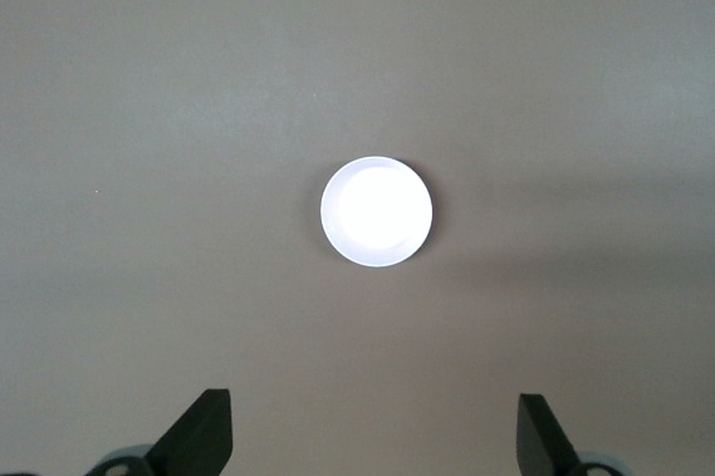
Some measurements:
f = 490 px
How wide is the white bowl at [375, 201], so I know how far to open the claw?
The white bowl at [375, 201]: about 121 mm.
